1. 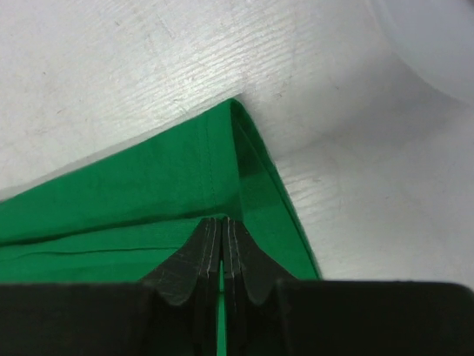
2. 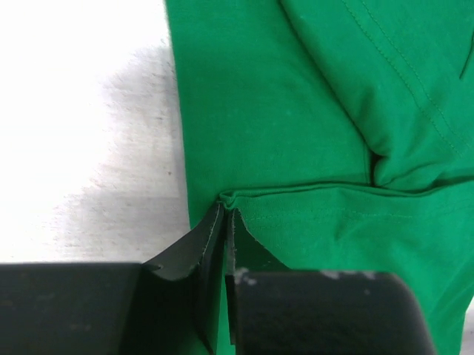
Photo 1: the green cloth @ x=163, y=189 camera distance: 20.7 centimetres.
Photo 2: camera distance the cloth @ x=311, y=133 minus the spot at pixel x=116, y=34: 4.2 centimetres.
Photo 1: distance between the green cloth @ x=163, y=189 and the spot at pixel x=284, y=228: 7.5 centimetres.
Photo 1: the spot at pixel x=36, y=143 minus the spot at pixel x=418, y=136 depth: 5.2 centimetres.
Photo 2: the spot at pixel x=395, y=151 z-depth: 16.3 centimetres.
